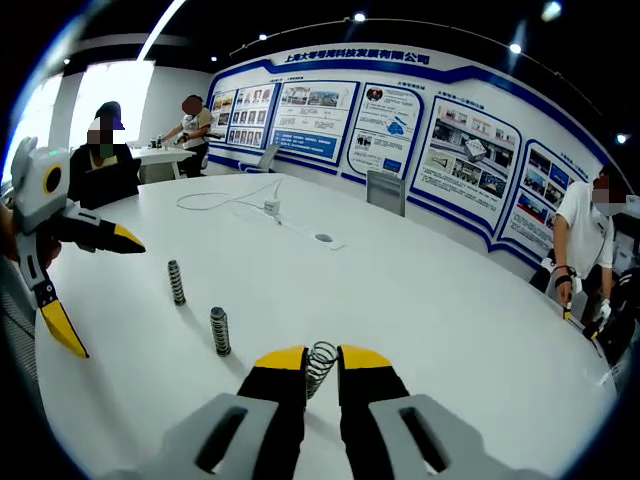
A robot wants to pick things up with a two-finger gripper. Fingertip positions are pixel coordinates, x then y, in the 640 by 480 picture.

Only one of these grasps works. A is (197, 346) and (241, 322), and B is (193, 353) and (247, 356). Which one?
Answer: A

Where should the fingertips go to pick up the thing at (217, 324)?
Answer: [[202, 335], [239, 332]]

